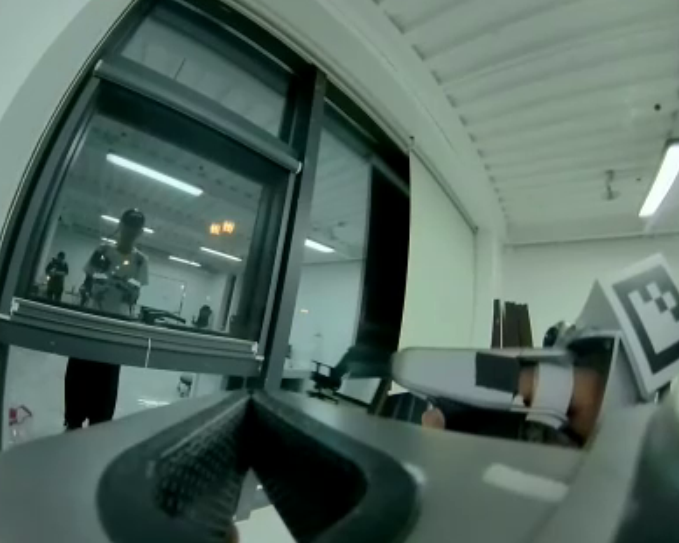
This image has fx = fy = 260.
* **point x=84, y=79 depth:** 373 millimeters
* **depth reading for point x=494, y=284:** 2707 millimeters
* **point x=252, y=148 depth (from camera):** 803 millimeters
* **greater camera distance (point x=151, y=277, point x=412, y=123):** point x=412, y=123
